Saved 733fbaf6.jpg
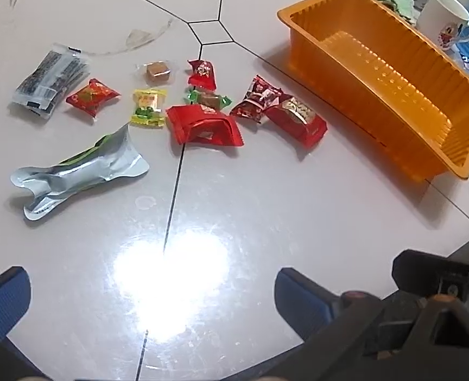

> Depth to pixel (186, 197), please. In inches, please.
Roughly 13.9 in.
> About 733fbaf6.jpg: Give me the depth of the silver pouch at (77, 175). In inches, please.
Roughly 12.1 in.
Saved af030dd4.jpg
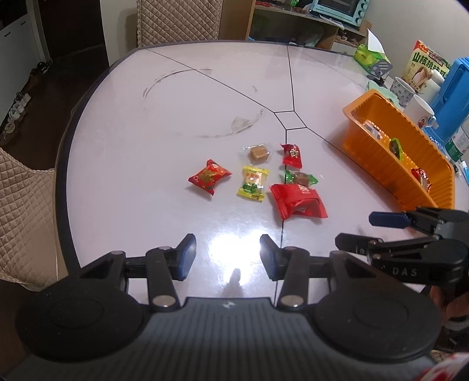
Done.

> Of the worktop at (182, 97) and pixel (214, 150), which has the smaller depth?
Pixel (214, 150).
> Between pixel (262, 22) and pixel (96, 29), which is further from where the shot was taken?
Pixel (96, 29).
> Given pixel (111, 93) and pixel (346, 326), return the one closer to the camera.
Pixel (346, 326).
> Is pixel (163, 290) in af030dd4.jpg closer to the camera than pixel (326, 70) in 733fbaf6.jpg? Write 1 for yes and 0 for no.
1
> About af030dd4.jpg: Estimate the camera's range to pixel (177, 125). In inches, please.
Roughly 12.4 in.
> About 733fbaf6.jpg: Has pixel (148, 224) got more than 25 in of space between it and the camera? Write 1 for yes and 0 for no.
0
